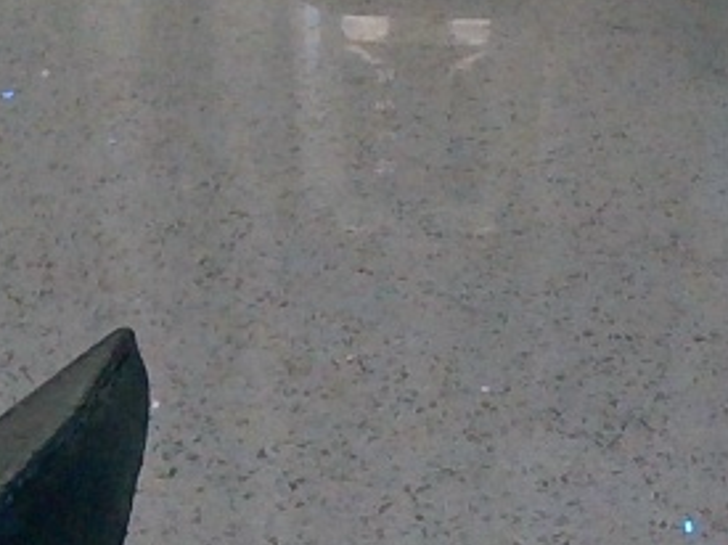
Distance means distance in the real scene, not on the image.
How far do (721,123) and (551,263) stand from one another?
121 mm

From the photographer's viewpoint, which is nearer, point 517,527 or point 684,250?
point 517,527

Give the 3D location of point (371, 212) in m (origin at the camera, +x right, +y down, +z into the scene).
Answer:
(0.003, -0.022, 0.380)

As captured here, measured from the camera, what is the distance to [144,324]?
1.112 feet

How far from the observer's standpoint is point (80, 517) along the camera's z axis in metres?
0.091

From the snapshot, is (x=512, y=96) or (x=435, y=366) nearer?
(x=435, y=366)

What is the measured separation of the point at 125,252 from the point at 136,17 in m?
0.183

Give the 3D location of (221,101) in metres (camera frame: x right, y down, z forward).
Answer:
(-0.059, -0.072, 0.444)

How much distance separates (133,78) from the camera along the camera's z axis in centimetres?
46.0

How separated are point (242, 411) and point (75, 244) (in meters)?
0.101

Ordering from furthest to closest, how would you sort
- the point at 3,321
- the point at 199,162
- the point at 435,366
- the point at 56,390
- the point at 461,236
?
the point at 199,162
the point at 461,236
the point at 3,321
the point at 435,366
the point at 56,390

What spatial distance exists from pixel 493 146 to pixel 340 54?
100mm

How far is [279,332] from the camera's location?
0.333 meters

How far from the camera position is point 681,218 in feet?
1.224

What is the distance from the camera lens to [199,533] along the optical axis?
27.7 centimetres

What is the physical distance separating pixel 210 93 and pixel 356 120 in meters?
0.065

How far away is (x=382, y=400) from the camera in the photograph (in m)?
0.310

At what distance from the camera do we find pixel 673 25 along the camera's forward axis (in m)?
0.491

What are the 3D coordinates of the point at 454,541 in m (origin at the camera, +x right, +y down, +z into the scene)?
(0.023, 0.067, 0.272)

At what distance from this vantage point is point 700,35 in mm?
480

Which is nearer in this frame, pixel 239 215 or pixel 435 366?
pixel 435 366

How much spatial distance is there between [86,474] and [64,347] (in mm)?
250

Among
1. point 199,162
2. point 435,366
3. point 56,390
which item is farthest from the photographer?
point 199,162
